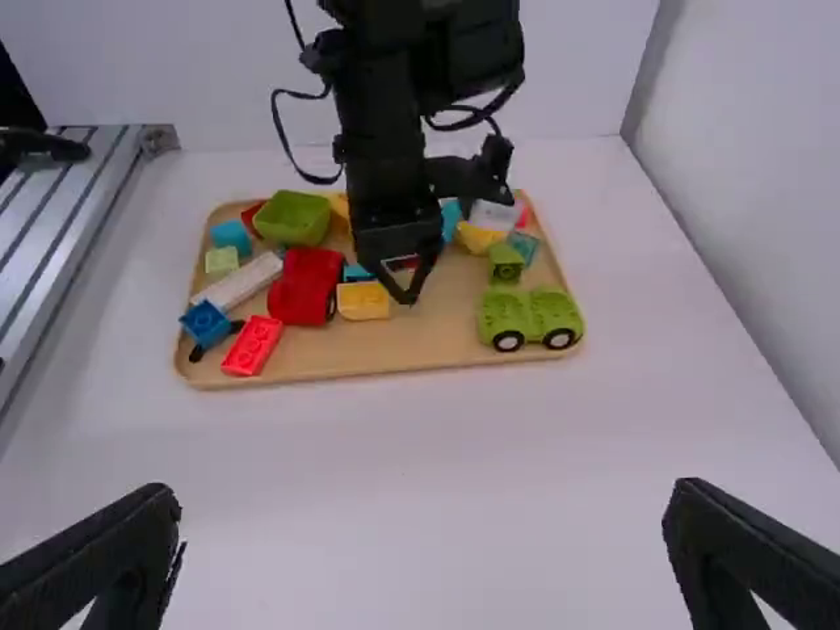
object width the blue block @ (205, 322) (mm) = 38
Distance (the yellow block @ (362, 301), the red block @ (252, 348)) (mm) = 109
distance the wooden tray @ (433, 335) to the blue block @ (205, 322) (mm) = 210
